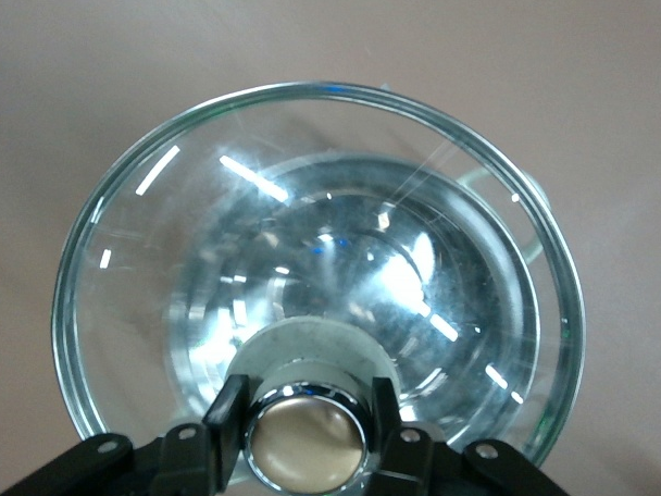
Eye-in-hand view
The lid @ (312, 207) is how far from the camera, in mm?
=> I'd estimate 273 millimeters.
Less than 300 millimeters between the lens and the spot at (528, 160)?
=> No.
What is the true 3D distance from the lid @ (312, 207) to the spot at (374, 434), in mm?
=> 161 millimeters or so.
Estimate the camera's range to the spot at (151, 38). (in mm)
=> Approximately 368 millimeters.
Compute the depth of the spot at (110, 58) in camera coordinates. (in mm)
=> Its depth is about 372 millimeters.
Depth estimate for the spot at (296, 25), please. (in mm)
=> Roughly 363 millimeters from the viewpoint.
Which of the spot at (33, 476) and the spot at (595, 478) is at the greater distance from the camera?
=> The spot at (595, 478) is the farther one.
